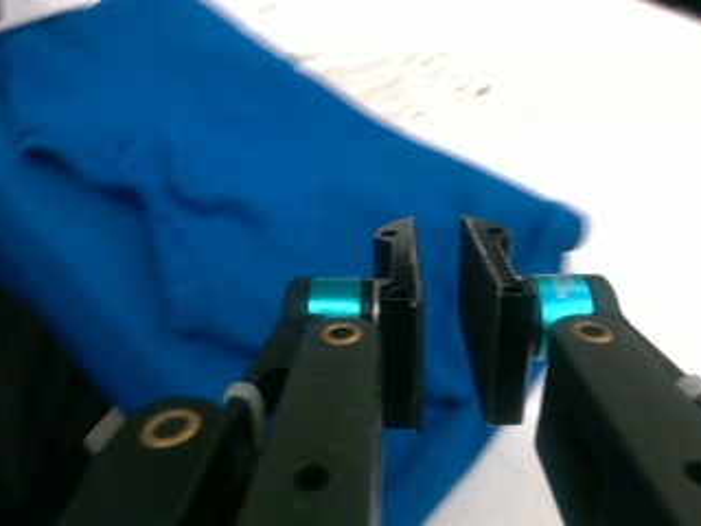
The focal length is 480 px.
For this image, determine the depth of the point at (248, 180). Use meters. About 0.222 m.
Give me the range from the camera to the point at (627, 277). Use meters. About 0.201 m.
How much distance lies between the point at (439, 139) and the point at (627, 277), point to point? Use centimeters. About 11.9 cm.
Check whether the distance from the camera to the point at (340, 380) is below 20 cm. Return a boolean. True
